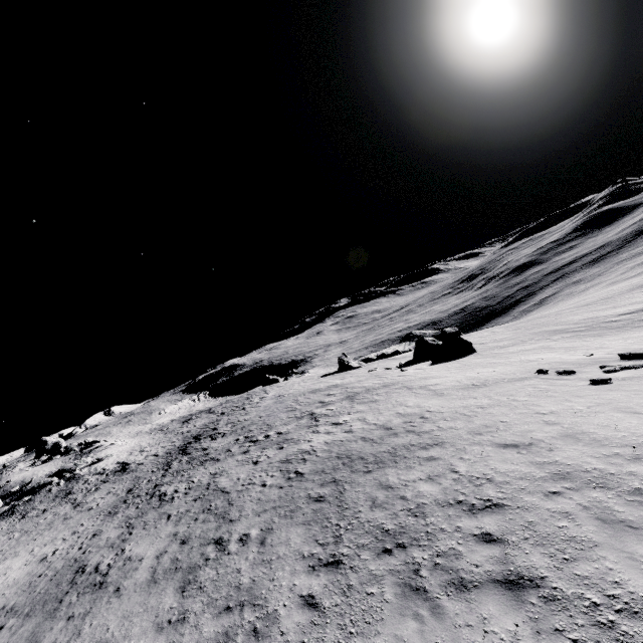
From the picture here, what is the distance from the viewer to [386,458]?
12203 mm

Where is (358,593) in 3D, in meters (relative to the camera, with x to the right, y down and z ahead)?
(0.77, 5.72, 6.77)

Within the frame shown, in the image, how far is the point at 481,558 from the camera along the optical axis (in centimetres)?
647

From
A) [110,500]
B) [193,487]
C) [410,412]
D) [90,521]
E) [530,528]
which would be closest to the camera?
[530,528]

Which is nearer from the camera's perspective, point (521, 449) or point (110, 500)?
point (521, 449)

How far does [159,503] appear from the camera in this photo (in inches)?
706

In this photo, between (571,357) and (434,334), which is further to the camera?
(434,334)

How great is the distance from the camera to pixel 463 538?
23.4 feet

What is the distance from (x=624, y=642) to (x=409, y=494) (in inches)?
213

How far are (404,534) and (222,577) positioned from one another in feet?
17.6

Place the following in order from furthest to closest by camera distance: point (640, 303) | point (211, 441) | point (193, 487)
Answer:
1. point (640, 303)
2. point (211, 441)
3. point (193, 487)

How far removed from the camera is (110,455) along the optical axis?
39844 millimetres

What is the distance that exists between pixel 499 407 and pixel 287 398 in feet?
72.4

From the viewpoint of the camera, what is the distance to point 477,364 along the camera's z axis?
2550cm

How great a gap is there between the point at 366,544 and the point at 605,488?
220 inches

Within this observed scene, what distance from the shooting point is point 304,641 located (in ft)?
20.1

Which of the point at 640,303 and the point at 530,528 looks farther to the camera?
the point at 640,303

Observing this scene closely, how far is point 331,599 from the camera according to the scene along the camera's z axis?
6.88 m

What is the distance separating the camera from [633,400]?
1110 cm

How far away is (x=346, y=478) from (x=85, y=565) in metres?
12.4

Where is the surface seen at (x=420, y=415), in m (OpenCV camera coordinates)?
(4.71, 4.47, 15.29)

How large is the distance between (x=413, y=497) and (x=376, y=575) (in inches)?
105

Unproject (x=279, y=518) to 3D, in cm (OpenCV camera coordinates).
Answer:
(-142, 672, 1094)
